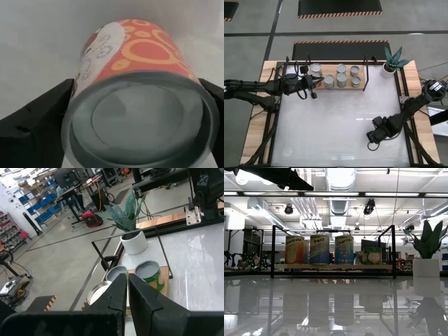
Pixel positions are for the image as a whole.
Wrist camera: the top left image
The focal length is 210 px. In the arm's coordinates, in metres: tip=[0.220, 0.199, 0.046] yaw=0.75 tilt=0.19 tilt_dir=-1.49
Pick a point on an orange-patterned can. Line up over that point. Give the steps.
Orange-patterned can: at (137, 100)
Where the gripper would land: (140, 91)
Gap right in the picture ≈ 0.000 m
Gap up in the picture ≈ 0.013 m (measured parallel to the ground, though from here the point appears below the landing spot)
Picture right, in the arm's axes = (cos(yaw), sin(yaw)) = (cos(0.75), sin(0.75)) = (0.732, 0.682)
Picture up, in the arm's axes = (-sin(yaw), cos(yaw)) = (-0.682, 0.732)
Move = gap right × picture right + gap up × picture up = 0.000 × (0.732, 0.682) + 0.013 × (-0.682, 0.732) = (-0.009, 0.010) m
Target = tip + move = (0.220, 0.199) + (-0.009, 0.010) = (0.211, 0.209) m
Length of the move = √((-0.009)² + 0.010²) = 0.013 m
Already lined up (within 0.02 m)? 0.013 < 0.02, so yes
